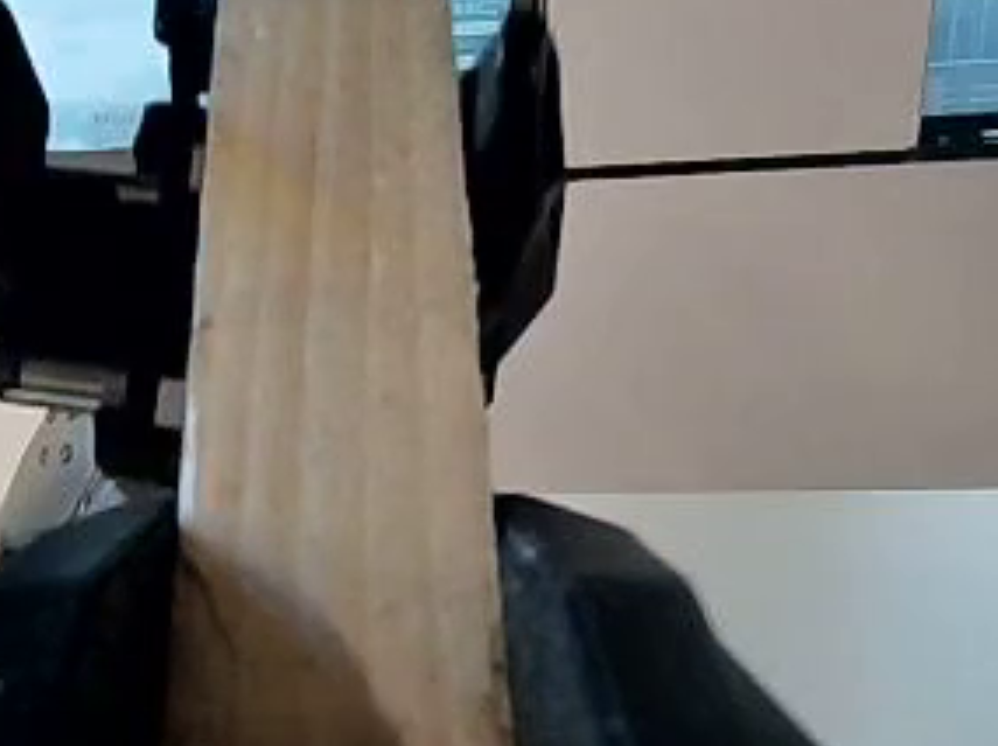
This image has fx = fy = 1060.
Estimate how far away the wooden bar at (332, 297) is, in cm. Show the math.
True span ≈ 2.9 cm
Edge pixels: (194, 297), (474, 297)
Apparent span = 474 - 194 = 280 px
Depth = focal length * true span / apparent span = 1060 * 2.9 / 280 = 11.0 cm
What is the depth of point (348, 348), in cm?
10.3
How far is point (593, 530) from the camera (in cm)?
9.1
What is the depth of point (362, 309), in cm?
10.5
